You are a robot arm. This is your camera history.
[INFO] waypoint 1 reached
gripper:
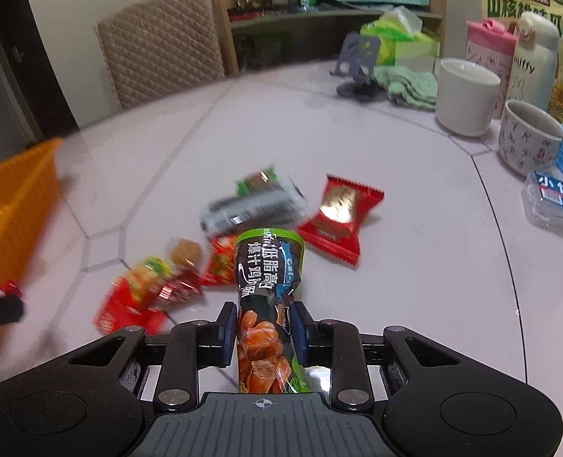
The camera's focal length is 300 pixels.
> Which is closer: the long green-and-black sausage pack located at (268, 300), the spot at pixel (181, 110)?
The long green-and-black sausage pack located at (268, 300).
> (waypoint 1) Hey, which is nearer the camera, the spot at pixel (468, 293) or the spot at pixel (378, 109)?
The spot at pixel (468, 293).
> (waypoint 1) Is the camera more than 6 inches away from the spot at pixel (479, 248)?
Yes.
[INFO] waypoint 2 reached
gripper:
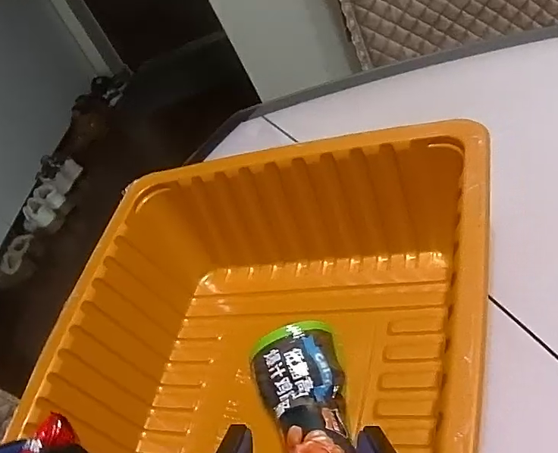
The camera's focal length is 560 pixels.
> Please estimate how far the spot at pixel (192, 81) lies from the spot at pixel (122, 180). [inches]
Around 26.5 inches.
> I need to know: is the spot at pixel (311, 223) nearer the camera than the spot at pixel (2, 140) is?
Yes.
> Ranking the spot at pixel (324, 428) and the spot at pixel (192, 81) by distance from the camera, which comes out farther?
The spot at pixel (192, 81).
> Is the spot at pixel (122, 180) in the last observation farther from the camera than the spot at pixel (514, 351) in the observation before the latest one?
Yes.
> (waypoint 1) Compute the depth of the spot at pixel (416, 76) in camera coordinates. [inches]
Around 16.0 inches.
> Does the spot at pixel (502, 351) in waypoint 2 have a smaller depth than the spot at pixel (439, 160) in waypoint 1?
Yes.
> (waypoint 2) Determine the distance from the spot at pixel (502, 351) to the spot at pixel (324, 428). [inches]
Around 3.7 inches.
